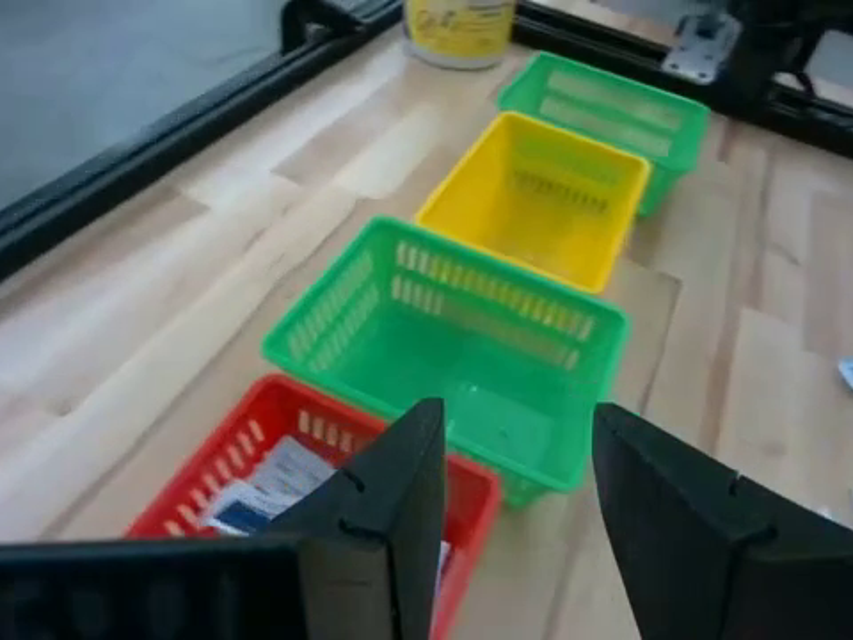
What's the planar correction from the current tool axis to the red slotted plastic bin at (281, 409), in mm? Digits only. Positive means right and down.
[-95, 65]
